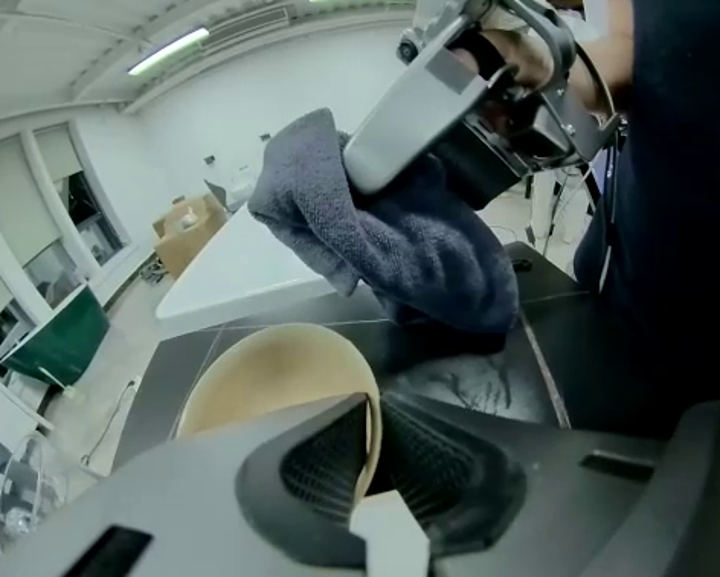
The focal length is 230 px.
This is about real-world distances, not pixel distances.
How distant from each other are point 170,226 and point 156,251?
318 millimetres

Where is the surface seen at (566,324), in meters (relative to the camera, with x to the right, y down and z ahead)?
(0.179, 0.032, 0.158)

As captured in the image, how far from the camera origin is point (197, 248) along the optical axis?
200.6 cm

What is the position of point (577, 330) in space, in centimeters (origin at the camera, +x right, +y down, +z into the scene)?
(18.5, 3.7, 15.0)

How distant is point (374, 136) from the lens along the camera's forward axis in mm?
83

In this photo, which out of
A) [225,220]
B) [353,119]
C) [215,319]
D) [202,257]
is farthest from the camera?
[353,119]

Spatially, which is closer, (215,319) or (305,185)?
(305,185)

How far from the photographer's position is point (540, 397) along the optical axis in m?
0.125

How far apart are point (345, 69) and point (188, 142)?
9.854 feet

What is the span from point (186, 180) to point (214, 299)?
452.7cm

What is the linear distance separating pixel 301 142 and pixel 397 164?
4.0 cm

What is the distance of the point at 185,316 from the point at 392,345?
0.743 meters

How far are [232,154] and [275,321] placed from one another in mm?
4599

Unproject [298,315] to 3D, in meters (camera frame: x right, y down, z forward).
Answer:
(-0.068, 0.030, 0.248)

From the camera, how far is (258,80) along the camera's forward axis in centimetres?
279.0

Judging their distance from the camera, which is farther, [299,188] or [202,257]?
[202,257]

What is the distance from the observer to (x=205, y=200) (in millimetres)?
2184

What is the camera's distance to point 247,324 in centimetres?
24.3

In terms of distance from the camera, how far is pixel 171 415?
16.3 centimetres

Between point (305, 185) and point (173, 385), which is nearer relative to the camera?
point (305, 185)

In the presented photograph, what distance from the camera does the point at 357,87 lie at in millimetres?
3122

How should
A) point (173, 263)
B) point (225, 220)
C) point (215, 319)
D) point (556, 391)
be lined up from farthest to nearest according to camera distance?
point (225, 220) > point (173, 263) > point (215, 319) > point (556, 391)

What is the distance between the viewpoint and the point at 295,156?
0.266 feet
